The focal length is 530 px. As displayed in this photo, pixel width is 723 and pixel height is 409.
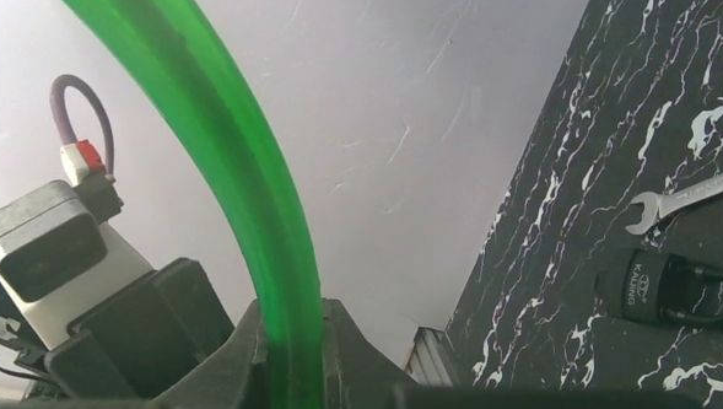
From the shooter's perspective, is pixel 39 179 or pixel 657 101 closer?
pixel 657 101

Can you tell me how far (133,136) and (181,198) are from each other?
0.338 ft

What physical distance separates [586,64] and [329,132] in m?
0.31

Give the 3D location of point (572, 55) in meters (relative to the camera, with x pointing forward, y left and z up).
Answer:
(0.659, -0.243, 0.172)

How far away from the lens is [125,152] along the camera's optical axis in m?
0.69

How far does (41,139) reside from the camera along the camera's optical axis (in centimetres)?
67.3

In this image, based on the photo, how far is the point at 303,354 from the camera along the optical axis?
103mm

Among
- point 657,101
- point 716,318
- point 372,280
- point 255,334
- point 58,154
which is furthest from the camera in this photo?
point 372,280

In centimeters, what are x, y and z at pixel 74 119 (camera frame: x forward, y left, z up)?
(67.0, 37.8, 11.2)

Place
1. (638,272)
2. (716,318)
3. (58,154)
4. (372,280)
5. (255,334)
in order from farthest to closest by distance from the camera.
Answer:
(372,280), (58,154), (638,272), (716,318), (255,334)

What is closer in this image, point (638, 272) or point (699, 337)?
point (699, 337)

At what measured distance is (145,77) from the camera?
0.07m

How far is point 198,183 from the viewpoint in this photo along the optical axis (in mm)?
720

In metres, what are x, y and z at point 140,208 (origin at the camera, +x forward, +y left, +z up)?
(0.719, 0.310, -0.005)

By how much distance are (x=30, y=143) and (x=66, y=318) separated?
56.6 centimetres

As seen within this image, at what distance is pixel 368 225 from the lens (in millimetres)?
776

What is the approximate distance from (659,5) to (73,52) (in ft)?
2.12

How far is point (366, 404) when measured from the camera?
0.07 metres

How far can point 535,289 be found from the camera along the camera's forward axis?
59.3cm

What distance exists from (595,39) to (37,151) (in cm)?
70.0

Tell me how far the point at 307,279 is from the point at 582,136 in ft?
1.83

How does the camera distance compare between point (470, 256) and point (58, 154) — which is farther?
point (470, 256)

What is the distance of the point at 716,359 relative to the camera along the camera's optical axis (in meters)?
0.37
